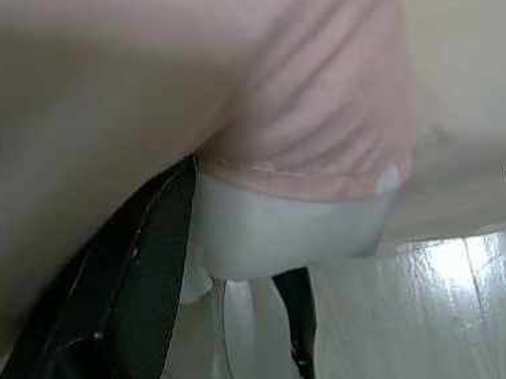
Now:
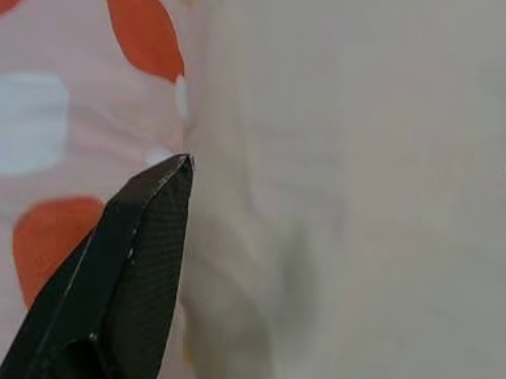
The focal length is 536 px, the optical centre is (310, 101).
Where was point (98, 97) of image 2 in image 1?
out of view
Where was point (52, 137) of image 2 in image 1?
out of view
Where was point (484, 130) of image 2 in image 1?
out of view
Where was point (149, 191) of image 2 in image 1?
on the gripper
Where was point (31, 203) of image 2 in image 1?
out of view
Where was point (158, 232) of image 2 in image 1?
on the gripper
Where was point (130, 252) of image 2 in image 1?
on the gripper
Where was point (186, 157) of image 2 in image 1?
on the gripper
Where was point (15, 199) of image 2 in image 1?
out of view
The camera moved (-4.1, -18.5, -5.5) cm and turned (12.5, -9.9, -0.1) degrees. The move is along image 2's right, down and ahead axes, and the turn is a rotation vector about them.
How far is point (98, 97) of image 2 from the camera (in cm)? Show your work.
In image 1: out of view, so can't triangulate
Depth by eye ≈ 26.9 cm
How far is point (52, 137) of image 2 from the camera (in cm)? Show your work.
In image 1: out of view, so can't triangulate
Depth by eye ≈ 24.8 cm
